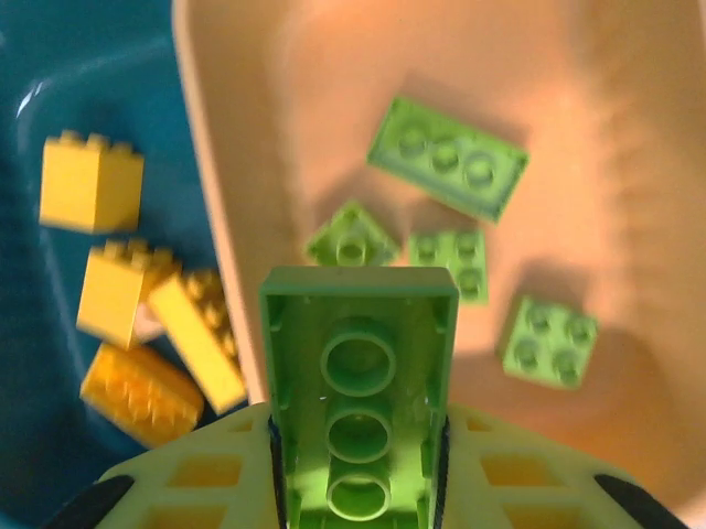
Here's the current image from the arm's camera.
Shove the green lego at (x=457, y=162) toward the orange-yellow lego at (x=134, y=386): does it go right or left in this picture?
left
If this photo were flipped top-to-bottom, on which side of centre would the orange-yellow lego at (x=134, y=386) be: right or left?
left
